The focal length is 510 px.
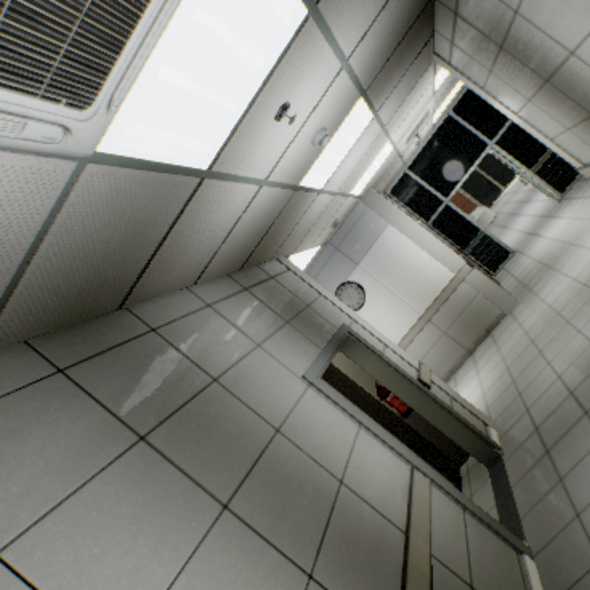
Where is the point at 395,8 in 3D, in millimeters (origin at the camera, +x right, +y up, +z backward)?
(724, 2042, -3603)

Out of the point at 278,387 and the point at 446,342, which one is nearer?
the point at 278,387

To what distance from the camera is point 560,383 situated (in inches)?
205

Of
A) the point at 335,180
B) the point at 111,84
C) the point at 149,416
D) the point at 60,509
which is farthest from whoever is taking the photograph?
the point at 335,180

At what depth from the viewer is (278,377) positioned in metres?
3.69

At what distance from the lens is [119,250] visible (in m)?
2.61

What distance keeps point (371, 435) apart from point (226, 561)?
193 cm

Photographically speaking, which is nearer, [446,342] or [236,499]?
[236,499]

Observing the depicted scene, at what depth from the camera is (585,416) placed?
4.36 m

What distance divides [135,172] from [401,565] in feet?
7.87

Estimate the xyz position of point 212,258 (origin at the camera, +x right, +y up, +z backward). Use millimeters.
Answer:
(-625, 280, -4031)

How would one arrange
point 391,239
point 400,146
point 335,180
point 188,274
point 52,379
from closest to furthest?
point 52,379, point 188,274, point 335,180, point 400,146, point 391,239

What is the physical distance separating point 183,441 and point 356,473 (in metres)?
1.25

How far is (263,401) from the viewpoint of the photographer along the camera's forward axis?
330 centimetres

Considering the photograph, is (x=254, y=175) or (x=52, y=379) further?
(x=254, y=175)

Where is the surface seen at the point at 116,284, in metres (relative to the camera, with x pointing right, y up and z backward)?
(-0.95, 0.06, -2.85)

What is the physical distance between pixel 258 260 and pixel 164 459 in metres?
3.27

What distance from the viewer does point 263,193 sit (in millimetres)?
3967

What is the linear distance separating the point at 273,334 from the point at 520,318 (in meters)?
5.28

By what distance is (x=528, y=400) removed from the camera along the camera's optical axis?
564 cm

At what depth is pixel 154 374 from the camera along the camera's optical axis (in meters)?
2.85

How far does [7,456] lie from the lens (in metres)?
1.92

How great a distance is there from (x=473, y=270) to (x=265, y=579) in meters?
7.60
